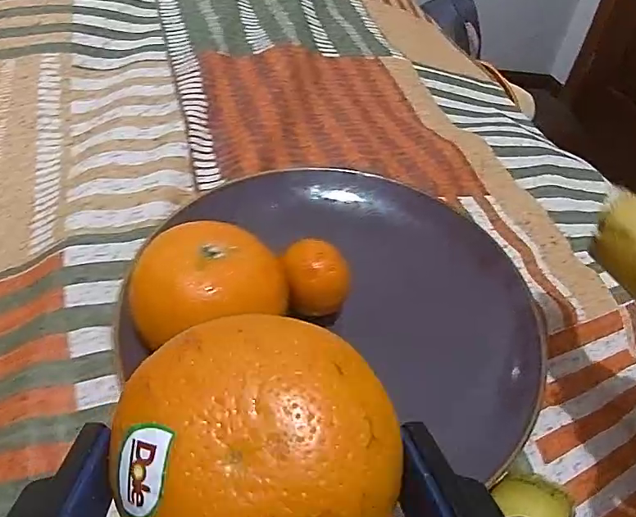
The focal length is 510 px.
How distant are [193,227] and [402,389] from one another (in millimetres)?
113

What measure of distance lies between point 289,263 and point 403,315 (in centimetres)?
6.4

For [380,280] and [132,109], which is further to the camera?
[132,109]

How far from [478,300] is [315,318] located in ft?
0.275

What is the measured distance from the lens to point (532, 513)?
0.492 feet

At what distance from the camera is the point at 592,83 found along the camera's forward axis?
184.2 centimetres

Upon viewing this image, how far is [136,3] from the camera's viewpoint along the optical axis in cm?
38.9

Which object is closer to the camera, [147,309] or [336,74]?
[147,309]

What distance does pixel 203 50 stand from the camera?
14.40 inches

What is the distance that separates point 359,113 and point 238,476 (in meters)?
0.324

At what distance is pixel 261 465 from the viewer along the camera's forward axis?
0.273 feet

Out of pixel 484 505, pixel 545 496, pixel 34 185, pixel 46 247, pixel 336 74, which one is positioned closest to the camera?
pixel 484 505

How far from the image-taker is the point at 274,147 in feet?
1.020

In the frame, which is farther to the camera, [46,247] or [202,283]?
[46,247]

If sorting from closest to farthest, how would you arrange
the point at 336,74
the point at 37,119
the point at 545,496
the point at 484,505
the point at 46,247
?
the point at 484,505 < the point at 545,496 < the point at 46,247 < the point at 37,119 < the point at 336,74

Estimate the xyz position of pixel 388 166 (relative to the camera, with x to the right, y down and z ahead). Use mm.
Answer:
(46, -60, 324)

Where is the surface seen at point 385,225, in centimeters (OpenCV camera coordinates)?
(3.7, -1.8, 27.3)

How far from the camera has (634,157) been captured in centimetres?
174.5

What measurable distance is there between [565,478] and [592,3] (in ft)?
7.237

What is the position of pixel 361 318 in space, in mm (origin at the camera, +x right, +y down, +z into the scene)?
(21, 28, 236)

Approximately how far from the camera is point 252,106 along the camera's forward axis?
33.2cm

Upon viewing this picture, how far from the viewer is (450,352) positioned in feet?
0.749

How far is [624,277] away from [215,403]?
0.172m
